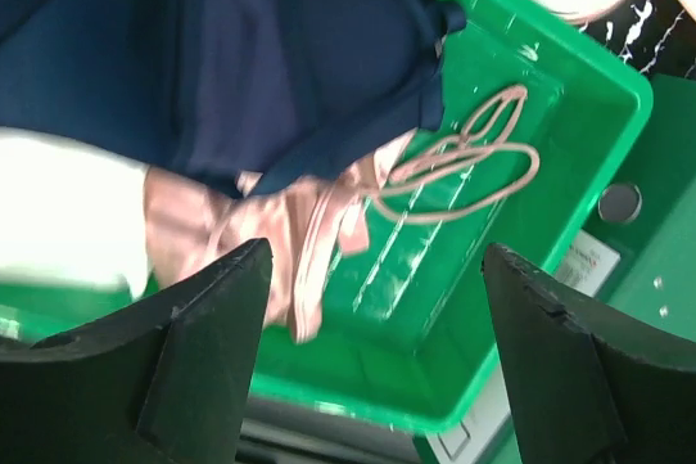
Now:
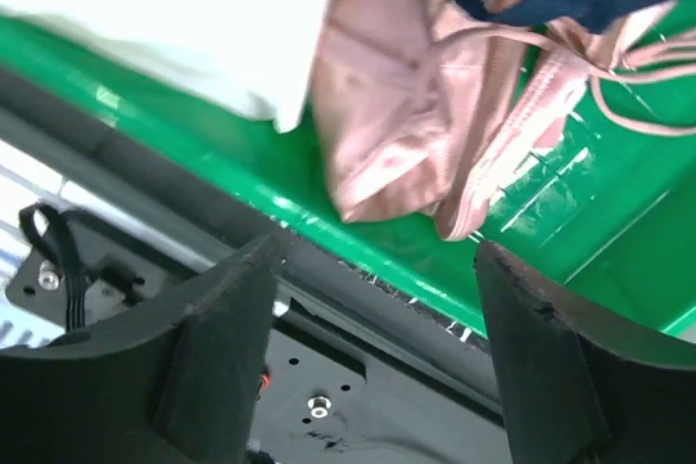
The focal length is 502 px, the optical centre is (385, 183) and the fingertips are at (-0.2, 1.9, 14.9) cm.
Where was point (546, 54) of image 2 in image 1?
[319, 194]
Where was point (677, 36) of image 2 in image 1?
[423, 153]
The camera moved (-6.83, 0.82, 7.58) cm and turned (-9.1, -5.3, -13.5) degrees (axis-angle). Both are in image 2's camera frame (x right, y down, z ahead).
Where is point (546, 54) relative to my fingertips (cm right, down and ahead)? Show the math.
Match in image 1: (319, 194)
Lens distortion: small
Without the rotation = (319, 194) rotated by (9.1, 5.3, 13.5) degrees = (374, 104)
Parallax in x = 374 - 546 = -172 px
Pixels from centre = 374 - 385 = -11 px
Depth = (focal length * move right - pixels from centre * move ahead) / parallax = (502 * (-6.83) - (-11) * 7.58) / (-172) = (-3428.66 - (-83.38)) / (-172) = -3345.28 / (-172) = 19.4 cm
Right of the camera = (x - centre x) * depth / focal length = (546 - 385) * 19.4 / 502 = 6.2 cm
Down from the camera = (y - centre y) * depth / focal length = (54 - 183) * 19.4 / 502 = -5.0 cm
Offset = (right, down, depth) - fingertips = (6.2, -5.0, 19.4) - (-0.2, 1.9, 14.9) = (6.4, -6.9, 4.5) cm
Between the fingers? no
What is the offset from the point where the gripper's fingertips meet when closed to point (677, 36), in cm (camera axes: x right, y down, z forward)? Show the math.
Match in image 1: (423, 153)
Lens distortion: small
Without the rotation = (423, 153) rotated by (9.1, 5.3, 13.5) degrees = (487, 87)
Parallax in x = 487 - 677 = -190 px
Pixels from centre = 487 - 385 = 102 px
Depth = (focal length * move right - pixels from centre * move ahead) / parallax = (502 * (-6.83) - 102 * 7.58) / (-190) = (-3428.66 - 773.16) / (-190) = -4201.82 / (-190) = 22.1 cm
Right of the camera = (x - centre x) * depth / focal length = (677 - 385) * 22.1 / 502 = 12.9 cm
Down from the camera = (y - centre y) * depth / focal length = (36 - 183) * 22.1 / 502 = -6.5 cm
Offset = (right, down, depth) - fingertips = (12.9, -6.5, 22.1) - (-0.2, 1.9, 14.9) = (13.1, -8.4, 7.2) cm
Between the fingers? no
